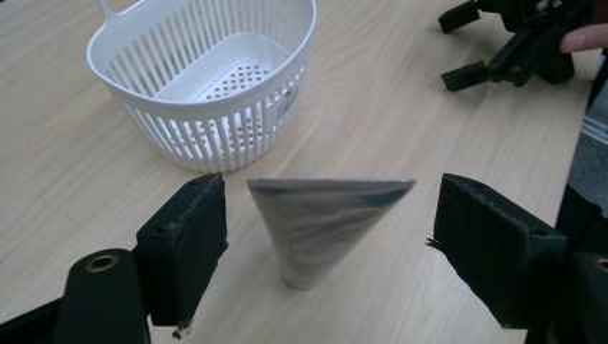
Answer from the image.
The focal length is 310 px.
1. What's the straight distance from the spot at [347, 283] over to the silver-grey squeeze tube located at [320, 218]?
127 millimetres
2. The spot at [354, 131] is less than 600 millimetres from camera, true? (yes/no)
Yes
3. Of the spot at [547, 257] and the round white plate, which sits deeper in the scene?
Round white plate not found
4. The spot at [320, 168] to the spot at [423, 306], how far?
136 millimetres
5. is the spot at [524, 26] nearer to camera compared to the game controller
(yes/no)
Not visible
